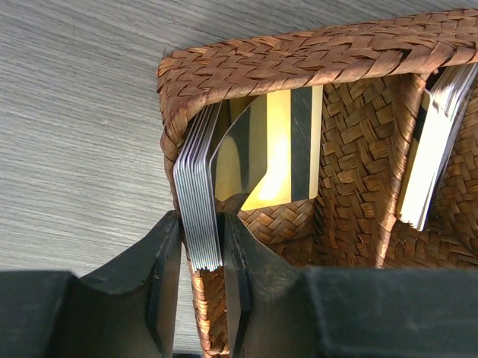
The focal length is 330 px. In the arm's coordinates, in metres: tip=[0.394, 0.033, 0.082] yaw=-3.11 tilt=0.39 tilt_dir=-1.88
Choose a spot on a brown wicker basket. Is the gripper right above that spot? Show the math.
Brown wicker basket: pixel (372, 60)
Going straight down, the gripper lands at: (198, 217)
Offset right in the image ≈ 0.061 m
Offset up in the image ≈ 0.069 m
Image right, in the arm's axes = (cos(yaw), sin(yaw)) = (cos(-3.11), sin(-3.11)) = (-1.000, -0.032)
Image up, in the arm's axes = (-sin(yaw), cos(yaw)) = (0.032, -1.000)
Move = offset right × image right + offset up × image up = 0.061 × (-1.000, -0.032) + 0.069 × (0.032, -1.000) = (-0.059, -0.071) m
New position = tip + move = (0.394, 0.033) + (-0.059, -0.071) = (0.335, -0.038) m
Length of the move = √((-0.059)² + (-0.071)²) = 0.092 m
Lined up (within 0.02 m)? 0.092 ≥ 0.02, so no
